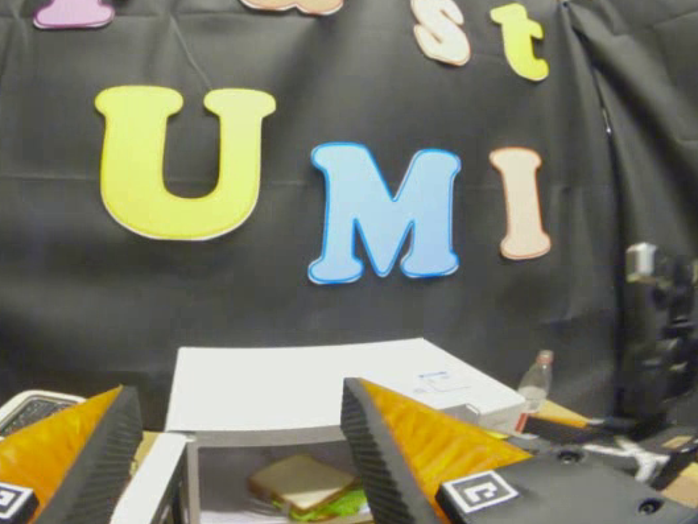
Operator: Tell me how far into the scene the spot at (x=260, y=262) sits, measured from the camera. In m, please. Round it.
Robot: 0.79 m.
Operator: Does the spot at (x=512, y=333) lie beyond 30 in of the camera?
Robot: Yes.
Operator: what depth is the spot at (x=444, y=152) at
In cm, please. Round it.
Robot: 92 cm.
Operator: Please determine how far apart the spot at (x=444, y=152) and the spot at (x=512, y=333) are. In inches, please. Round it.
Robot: 21 in.
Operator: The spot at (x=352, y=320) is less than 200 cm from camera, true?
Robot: Yes.
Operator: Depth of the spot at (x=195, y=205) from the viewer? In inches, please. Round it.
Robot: 28 in.
